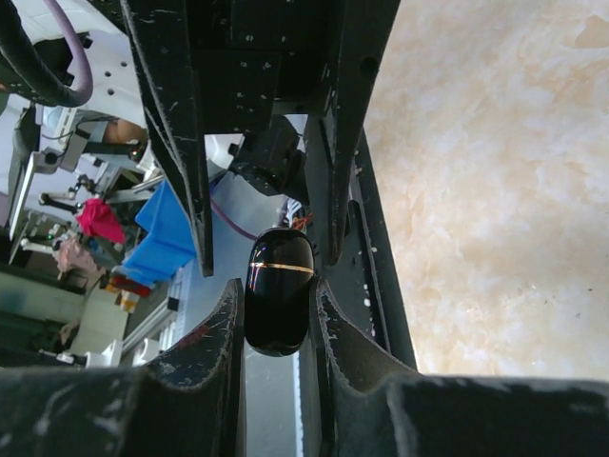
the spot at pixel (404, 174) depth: 46.6 centimeters
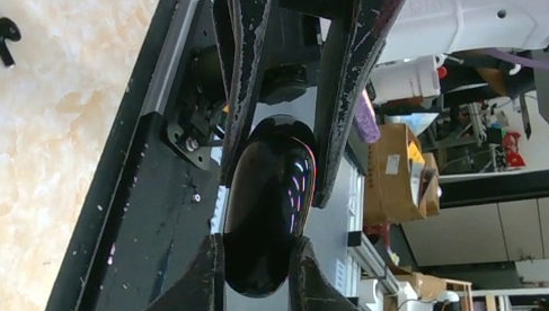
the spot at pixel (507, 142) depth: 563.1 centimeters
